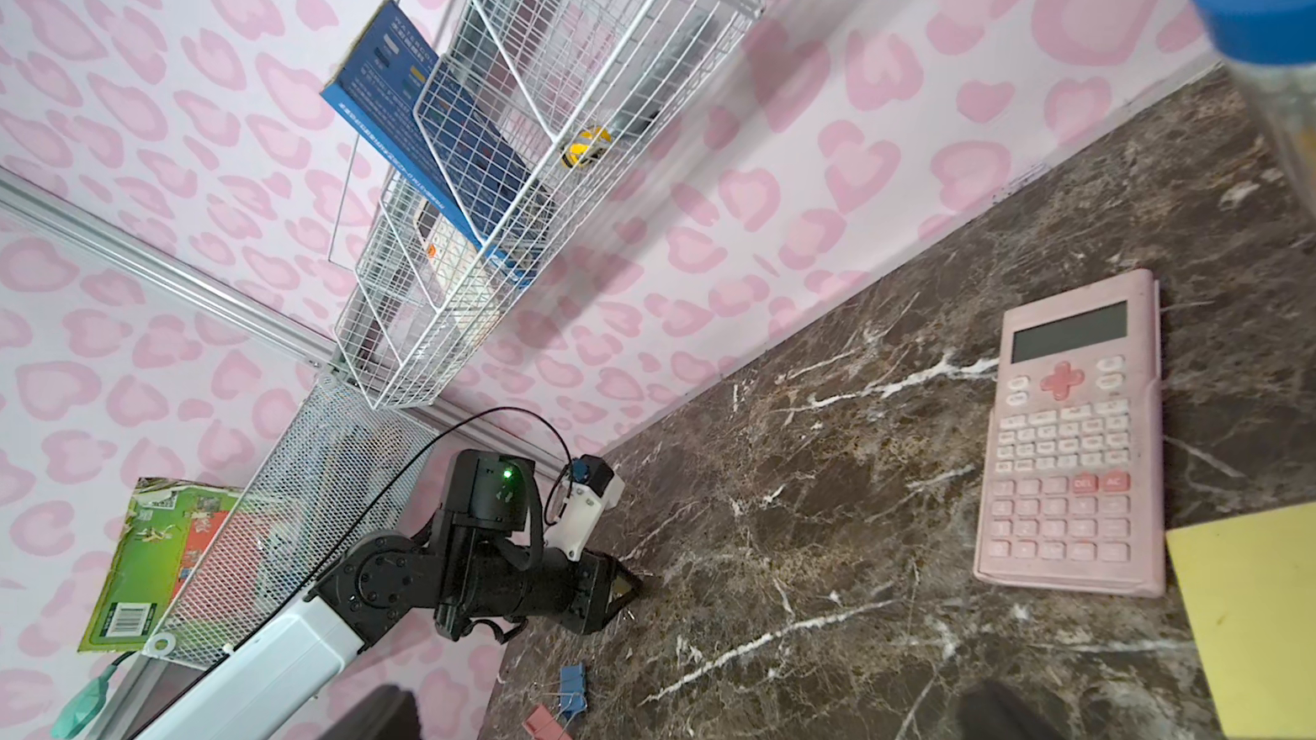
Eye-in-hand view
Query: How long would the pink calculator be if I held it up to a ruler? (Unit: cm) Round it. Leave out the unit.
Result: 16
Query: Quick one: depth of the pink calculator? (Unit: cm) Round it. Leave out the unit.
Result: 27
